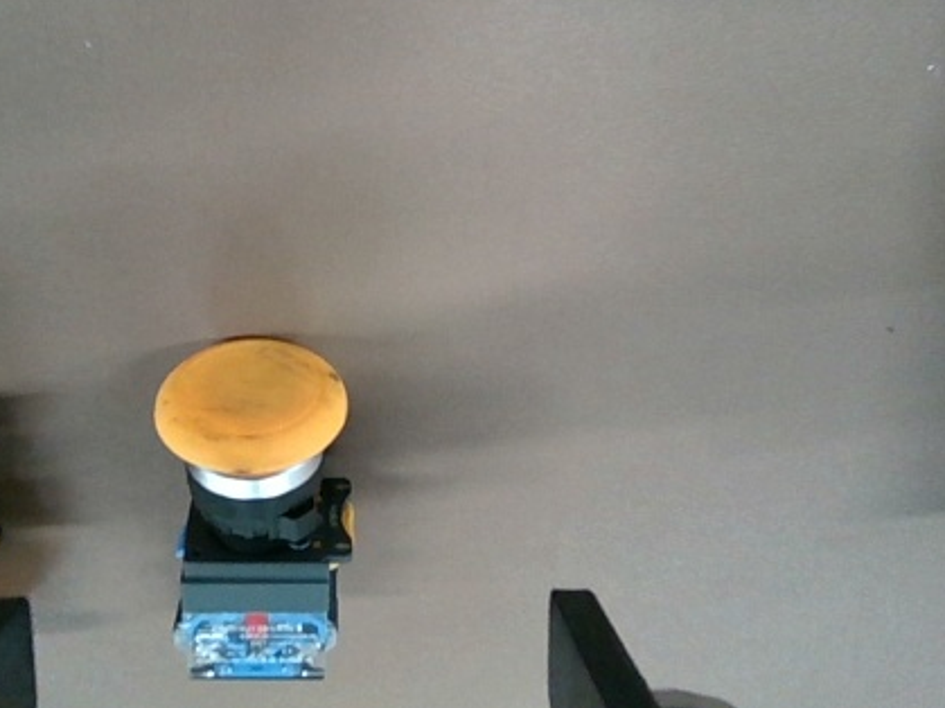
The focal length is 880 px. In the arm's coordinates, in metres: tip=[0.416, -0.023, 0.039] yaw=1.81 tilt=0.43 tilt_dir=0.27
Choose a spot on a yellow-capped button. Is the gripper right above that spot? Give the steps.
Yellow-capped button: at (253, 499)
Going straight down, the gripper lands at: (300, 533)
Error right in the picture ≈ -0.009 m
Error up in the picture ≈ 0.009 m
Picture right, in the arm's axes = (cos(yaw), sin(yaw)) = (cos(1.81), sin(1.81)) = (-0.237, 0.972)
Picture up, in the arm's axes = (-sin(yaw), cos(yaw)) = (-0.972, -0.237)
Move = error right × picture right + error up × picture up = -0.009 × (-0.237, 0.972) + 0.009 × (-0.972, -0.237) = (-0.007, -0.011) m
Goal = tip + move = (0.416, -0.023) + (-0.007, -0.011) = (0.409, -0.034) m
Distance to move = √((-0.007)² + (-0.011)²) = 0.013 m
Lined up (within 0.02 m)? 0.013 < 0.02, so yes
